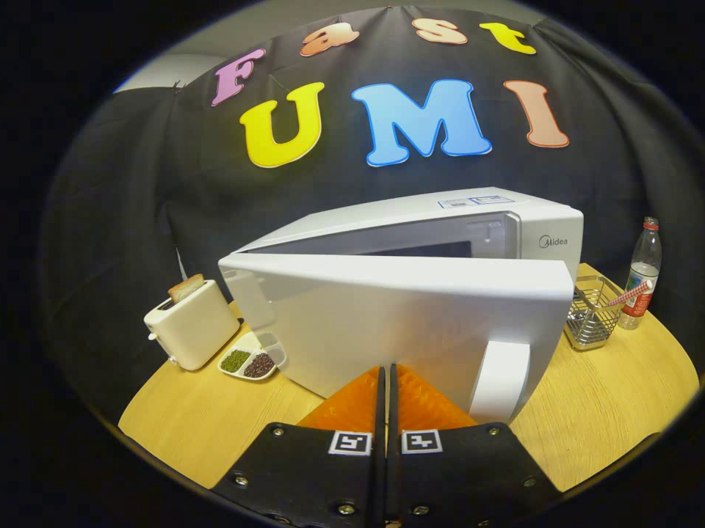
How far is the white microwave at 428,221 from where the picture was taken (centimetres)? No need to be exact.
Approx. 19 centimetres
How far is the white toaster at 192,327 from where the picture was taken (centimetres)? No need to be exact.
Approx. 42 centimetres
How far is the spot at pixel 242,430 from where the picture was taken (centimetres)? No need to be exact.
Approx. 25 centimetres
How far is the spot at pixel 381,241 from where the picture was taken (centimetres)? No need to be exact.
Approx. 21 centimetres
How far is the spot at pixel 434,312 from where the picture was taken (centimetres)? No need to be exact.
Approx. 11 centimetres
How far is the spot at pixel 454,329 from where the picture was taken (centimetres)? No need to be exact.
Approx. 11 centimetres
